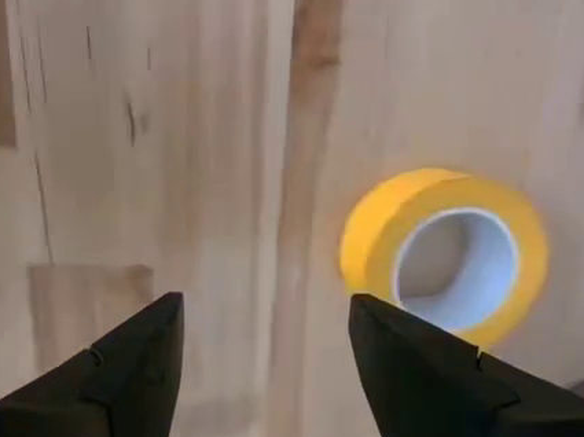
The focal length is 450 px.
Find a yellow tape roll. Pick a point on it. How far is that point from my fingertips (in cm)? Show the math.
Where the fingertips would meet: at (268, 322), depth ≈ 11.0 cm
Yellow tape roll: at (478, 308), depth ≈ 16.4 cm
Ahead = object depth - fingertip depth = 16.4 - 11.0 = 5.4 cm
Right of the fingertips ≈ 8.3 cm
Down from the fingertips ≈ 0.5 cm
Distance = sqrt(ahead^2 + right^2 + down^2) = sqrt(5.4^2 + 8.3^2 + 0.5^2) = 9.9 cm
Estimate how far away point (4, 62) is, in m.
0.139
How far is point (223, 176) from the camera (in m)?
0.155
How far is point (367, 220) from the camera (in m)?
0.152
